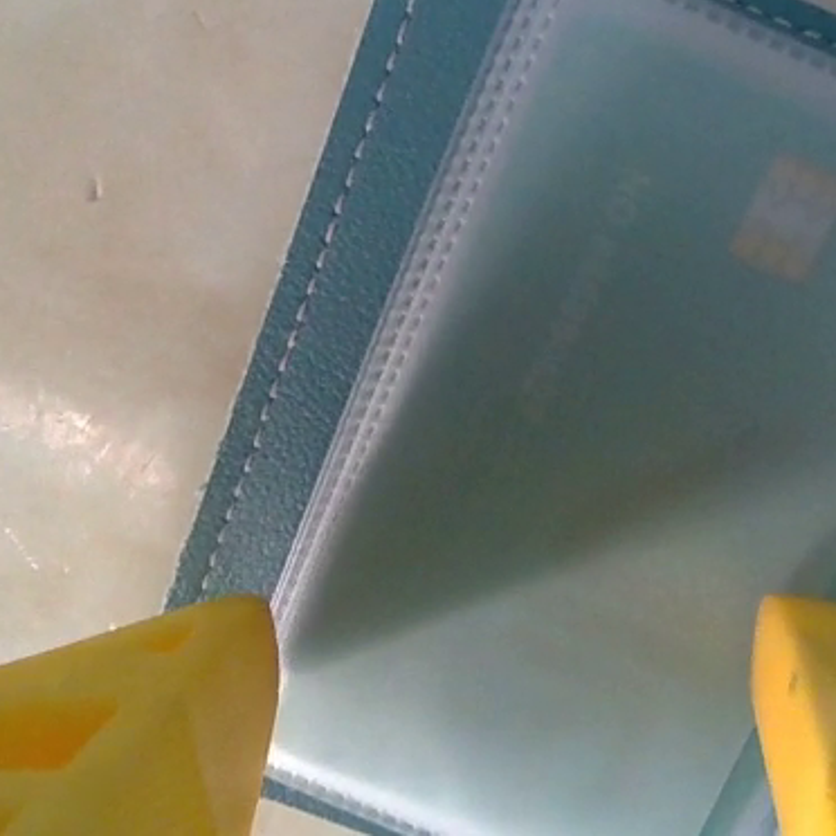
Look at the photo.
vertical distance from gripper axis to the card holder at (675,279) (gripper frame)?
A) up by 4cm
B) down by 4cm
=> A
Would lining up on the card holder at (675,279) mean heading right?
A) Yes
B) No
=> A
